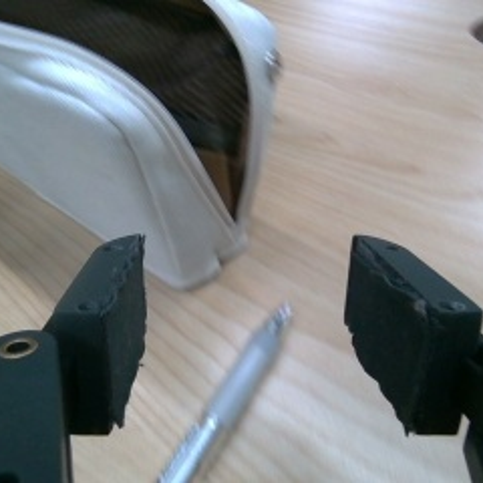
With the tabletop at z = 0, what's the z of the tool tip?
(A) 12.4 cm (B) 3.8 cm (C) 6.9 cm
C
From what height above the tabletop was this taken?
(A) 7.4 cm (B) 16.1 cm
B
